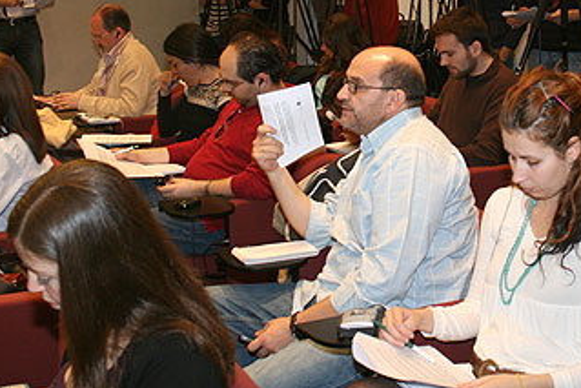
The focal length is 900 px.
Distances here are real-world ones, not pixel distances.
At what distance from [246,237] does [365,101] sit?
1096mm

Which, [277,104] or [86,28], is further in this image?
[86,28]

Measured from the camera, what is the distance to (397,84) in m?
2.41

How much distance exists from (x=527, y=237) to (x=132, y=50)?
3.64m

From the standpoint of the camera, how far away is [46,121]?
4020mm

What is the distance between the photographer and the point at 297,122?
8.79 ft

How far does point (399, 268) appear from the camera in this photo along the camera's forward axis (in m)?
2.19

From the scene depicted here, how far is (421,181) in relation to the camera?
2.19 meters

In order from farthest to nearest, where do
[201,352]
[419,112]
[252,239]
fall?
[252,239] > [419,112] > [201,352]

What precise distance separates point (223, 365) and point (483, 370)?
0.66 metres

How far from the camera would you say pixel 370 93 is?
7.92 ft

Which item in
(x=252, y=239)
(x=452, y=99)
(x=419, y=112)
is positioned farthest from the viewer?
(x=452, y=99)

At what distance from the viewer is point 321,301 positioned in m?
2.37

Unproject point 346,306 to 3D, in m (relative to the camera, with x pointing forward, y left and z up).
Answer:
(2.27, -0.14, -0.28)

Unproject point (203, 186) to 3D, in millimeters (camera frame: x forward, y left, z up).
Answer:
(3487, 325, 31)

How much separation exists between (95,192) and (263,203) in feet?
6.25

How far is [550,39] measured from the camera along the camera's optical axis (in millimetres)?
5050

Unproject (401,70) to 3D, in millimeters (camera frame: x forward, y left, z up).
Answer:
(2424, -301, 336)

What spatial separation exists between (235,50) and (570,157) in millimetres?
1835

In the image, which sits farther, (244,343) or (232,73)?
(232,73)

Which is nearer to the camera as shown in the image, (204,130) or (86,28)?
(204,130)

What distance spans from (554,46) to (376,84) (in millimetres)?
2991

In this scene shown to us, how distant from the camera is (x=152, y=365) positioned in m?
1.46
